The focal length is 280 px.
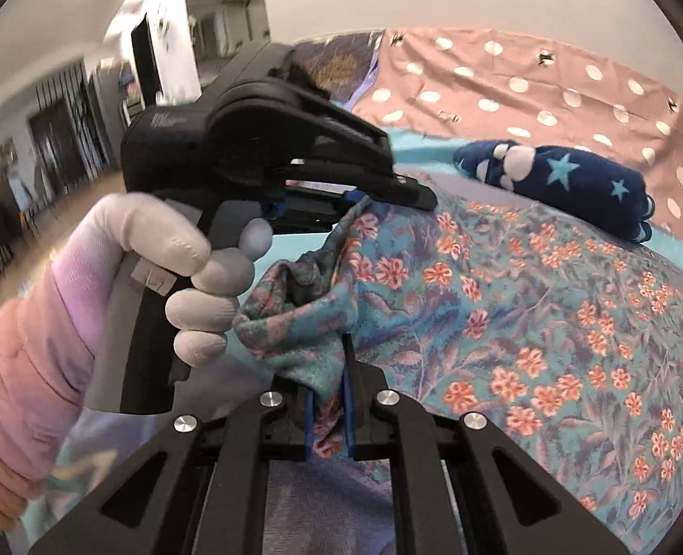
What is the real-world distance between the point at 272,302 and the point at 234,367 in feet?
0.294

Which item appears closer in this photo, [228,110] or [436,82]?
[228,110]

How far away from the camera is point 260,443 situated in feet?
0.206

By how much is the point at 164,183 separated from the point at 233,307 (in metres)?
0.064

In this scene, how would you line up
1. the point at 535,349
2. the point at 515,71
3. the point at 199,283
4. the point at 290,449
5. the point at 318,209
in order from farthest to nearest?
the point at 515,71 > the point at 318,209 > the point at 535,349 > the point at 199,283 > the point at 290,449

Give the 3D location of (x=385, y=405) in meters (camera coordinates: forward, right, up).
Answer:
(0.078, 0.014, -0.039)

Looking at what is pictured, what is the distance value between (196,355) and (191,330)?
10 millimetres

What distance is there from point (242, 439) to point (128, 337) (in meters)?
0.067

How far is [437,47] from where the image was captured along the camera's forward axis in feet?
2.506

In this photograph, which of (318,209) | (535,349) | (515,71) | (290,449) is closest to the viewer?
(290,449)

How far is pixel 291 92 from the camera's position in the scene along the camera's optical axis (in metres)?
0.093

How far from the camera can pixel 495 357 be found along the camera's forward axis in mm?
146

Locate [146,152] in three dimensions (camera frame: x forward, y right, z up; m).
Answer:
(0.083, -0.076, 0.049)

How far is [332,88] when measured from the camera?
0.989 metres

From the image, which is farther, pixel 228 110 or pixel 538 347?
pixel 538 347

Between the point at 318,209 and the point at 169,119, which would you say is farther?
the point at 318,209

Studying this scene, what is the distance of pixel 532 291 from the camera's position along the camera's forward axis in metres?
0.174

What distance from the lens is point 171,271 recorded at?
0.100 m

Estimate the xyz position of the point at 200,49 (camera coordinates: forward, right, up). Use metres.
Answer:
(2.304, -1.718, 2.824)

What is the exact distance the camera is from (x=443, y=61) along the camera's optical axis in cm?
75.6

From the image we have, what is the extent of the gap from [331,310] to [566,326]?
0.170 m

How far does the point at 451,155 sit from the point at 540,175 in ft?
0.768

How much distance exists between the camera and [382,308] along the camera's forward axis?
137mm
